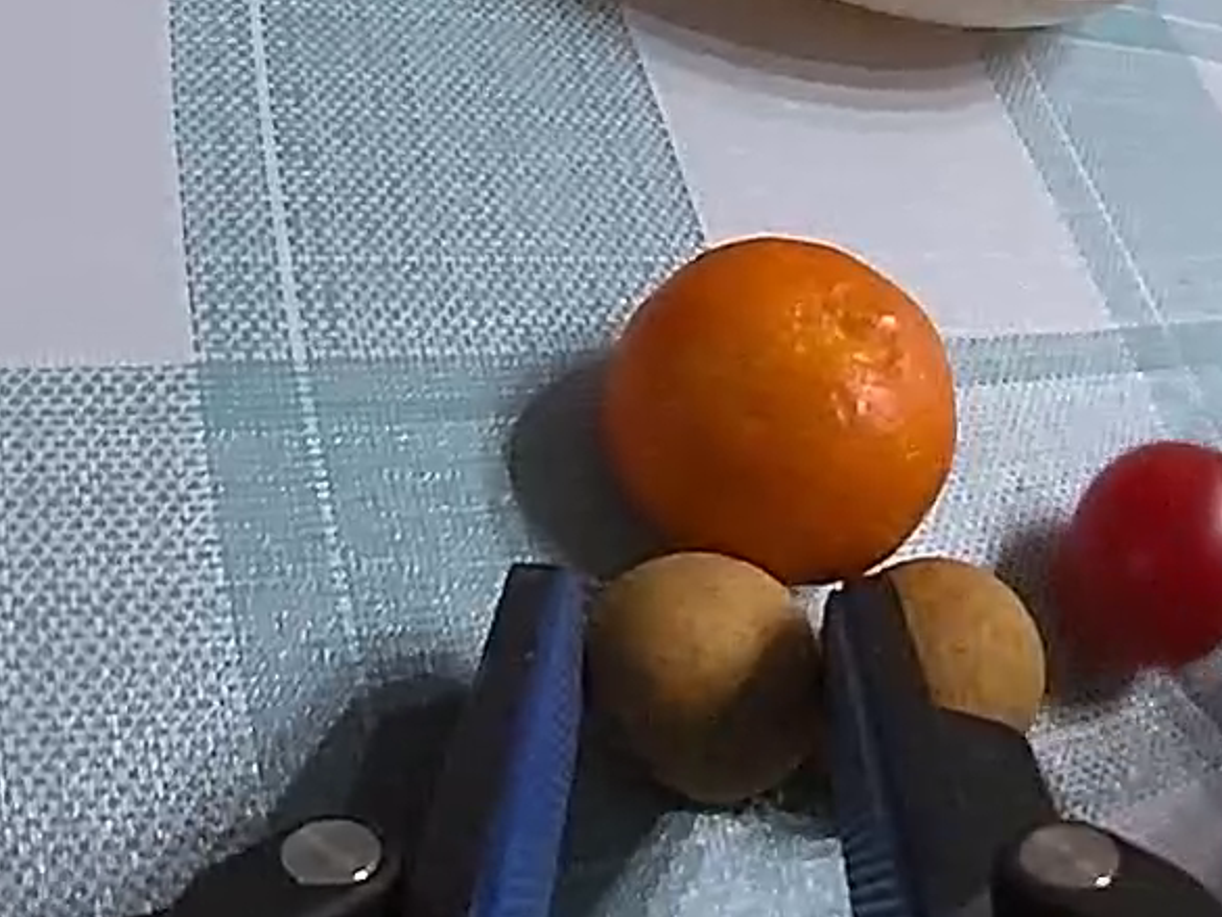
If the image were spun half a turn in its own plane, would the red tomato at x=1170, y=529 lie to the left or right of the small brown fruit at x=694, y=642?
Left.
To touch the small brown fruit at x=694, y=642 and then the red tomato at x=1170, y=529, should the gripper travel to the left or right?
Right.
